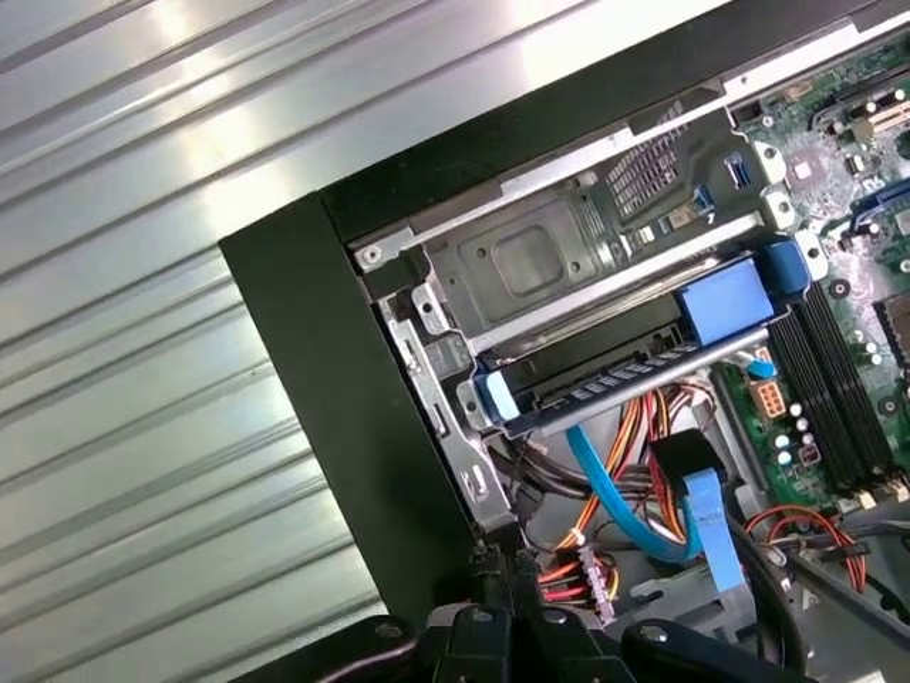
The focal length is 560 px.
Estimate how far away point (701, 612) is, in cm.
28.8
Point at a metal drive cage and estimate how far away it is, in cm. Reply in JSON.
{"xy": [542, 263], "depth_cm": 34.1}
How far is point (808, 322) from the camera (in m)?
0.320
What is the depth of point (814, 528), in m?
0.325
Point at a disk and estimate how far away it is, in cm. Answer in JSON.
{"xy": [626, 374], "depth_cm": 19.5}
